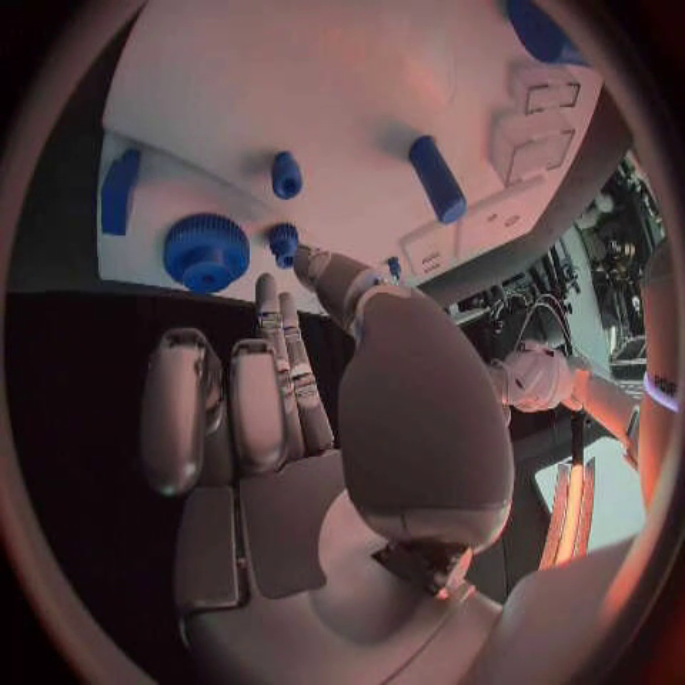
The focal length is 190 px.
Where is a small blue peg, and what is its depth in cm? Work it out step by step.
Position in the image: (284, 179)
Edges: (286, 151), (286, 199)
Size in the image = 199 - 151 = 48 px
Actual size ~ 1.8 cm
Depth = focal length * actual size / size in the image = 190 * 1.8 / 48 = 7.1 cm
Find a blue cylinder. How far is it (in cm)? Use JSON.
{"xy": [437, 177], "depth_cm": 7.2}
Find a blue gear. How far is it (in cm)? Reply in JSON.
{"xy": [206, 253], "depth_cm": 9.6}
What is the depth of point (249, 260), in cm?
12.6
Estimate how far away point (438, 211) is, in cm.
7.6
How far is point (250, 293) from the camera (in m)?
0.19
